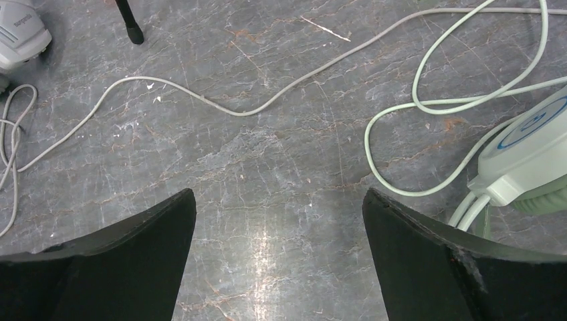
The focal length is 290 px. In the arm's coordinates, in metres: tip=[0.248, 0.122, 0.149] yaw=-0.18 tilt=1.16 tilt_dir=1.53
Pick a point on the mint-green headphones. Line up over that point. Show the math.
Mint-green headphones: at (535, 150)
Where the gripper would land: (321, 213)
Error right in the picture ≈ 0.141 m
Error up in the picture ≈ 0.028 m
Picture right, in the arm's axes = (cos(yaw), sin(yaw)) = (cos(-0.18), sin(-0.18)) = (0.984, -0.179)
Picture up, in the arm's axes = (-sin(yaw), cos(yaw)) = (0.179, 0.984)
Move = error right × picture right + error up × picture up = 0.141 × (0.984, -0.179) + 0.028 × (0.179, 0.984) = (0.144, 0.002) m
Goal = tip + move = (0.248, 0.122) + (0.144, 0.002) = (0.392, 0.124) m
Distance to move = √(0.144² + 0.002²) = 0.144 m
Lined up before moving (within 0.02 m)? 0.144 ≥ 0.02, so no
